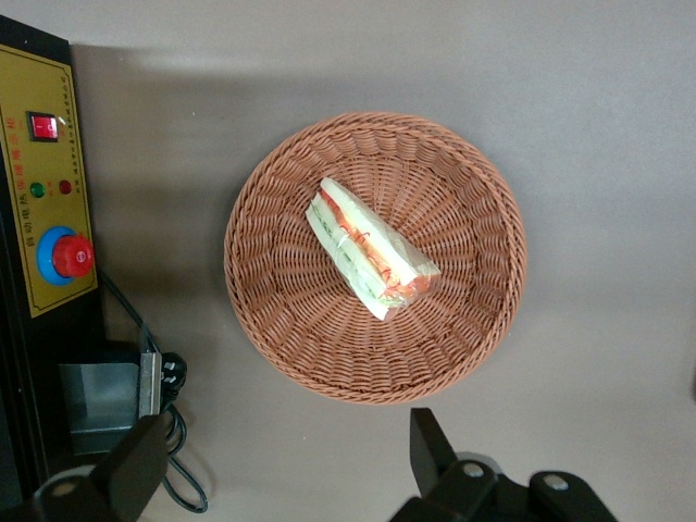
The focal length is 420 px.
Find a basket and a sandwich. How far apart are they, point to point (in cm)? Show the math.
Basket: at (273, 315), depth ≈ 45.9 cm
Sandwich: at (370, 250), depth ≈ 35.8 cm
Offset across the image ≈ 12.1 cm
Depth offset = 45.9 − 35.8 = 10.1 cm
Total distance = √(offset across the image² + depth offset²) = √(12.1² + 10.1²) = 15.8 cm
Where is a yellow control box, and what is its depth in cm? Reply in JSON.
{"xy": [44, 185], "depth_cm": 37.9}
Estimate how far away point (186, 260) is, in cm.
47.7
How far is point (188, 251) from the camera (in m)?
0.474
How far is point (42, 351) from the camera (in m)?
0.391
